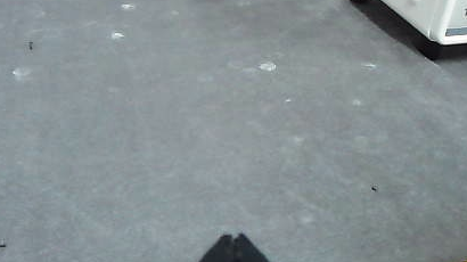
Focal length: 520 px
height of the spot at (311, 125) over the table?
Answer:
About 0.0 inches.
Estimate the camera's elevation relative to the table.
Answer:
About 8.4 inches.
